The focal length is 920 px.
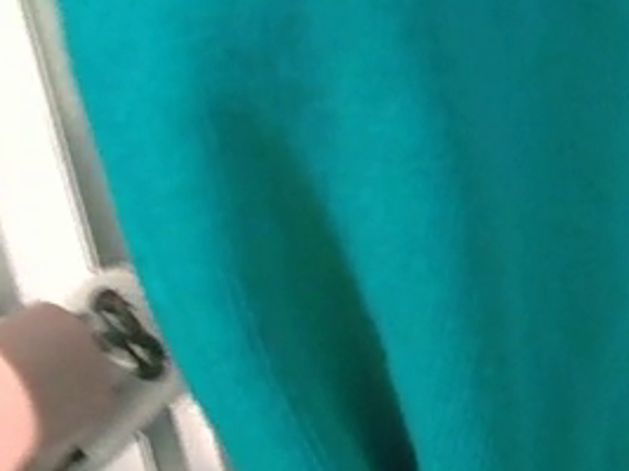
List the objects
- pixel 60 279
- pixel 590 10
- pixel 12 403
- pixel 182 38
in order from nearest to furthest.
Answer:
pixel 182 38 → pixel 590 10 → pixel 12 403 → pixel 60 279

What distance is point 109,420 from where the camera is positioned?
0.163 m

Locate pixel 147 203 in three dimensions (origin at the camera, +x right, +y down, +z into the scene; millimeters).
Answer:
(-11, -2, 64)

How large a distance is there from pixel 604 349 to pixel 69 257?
10.9cm

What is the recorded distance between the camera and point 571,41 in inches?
4.52

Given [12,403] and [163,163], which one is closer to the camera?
[163,163]

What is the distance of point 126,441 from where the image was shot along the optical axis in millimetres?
177

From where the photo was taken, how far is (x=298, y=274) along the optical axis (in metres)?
0.066

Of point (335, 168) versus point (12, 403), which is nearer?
point (335, 168)

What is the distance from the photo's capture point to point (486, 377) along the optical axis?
0.222 feet

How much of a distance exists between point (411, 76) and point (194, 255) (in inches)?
0.74

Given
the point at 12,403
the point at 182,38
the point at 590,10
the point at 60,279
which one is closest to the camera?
the point at 182,38

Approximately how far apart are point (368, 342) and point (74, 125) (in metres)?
0.126

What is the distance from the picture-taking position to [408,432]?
6.8 centimetres

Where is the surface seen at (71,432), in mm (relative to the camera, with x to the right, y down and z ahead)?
(-39, 32, 154)

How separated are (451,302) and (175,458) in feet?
0.433

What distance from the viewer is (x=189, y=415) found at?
0.597 feet

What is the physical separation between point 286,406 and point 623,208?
0.235 ft

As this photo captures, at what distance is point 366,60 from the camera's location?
6.3 centimetres

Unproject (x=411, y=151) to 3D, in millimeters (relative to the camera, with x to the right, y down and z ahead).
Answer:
(7, -6, 64)

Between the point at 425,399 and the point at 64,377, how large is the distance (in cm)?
9.6

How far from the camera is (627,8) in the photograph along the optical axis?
0.120m

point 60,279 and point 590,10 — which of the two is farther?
point 60,279
